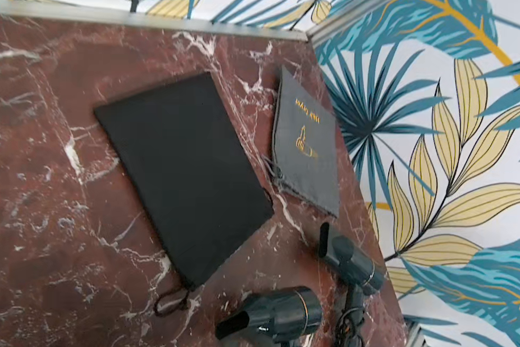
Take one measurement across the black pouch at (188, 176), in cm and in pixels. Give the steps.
Actual span ≈ 25.2 cm
Edges: (161, 87), (217, 269)
Span in pixels = √((217 - 161)² + (269 - 87)²) = 190 px
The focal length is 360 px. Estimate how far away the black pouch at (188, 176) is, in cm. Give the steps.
Depth = focal length × actual span / span in pixels = 360 × 25.2 / 190 = 47.7 cm
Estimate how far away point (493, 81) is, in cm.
71.8
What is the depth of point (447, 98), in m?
0.77
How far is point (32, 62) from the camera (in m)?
0.40
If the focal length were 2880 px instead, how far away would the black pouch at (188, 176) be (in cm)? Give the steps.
Depth = focal length × actual span / span in pixels = 2880 × 25.2 / 190 = 382.0 cm
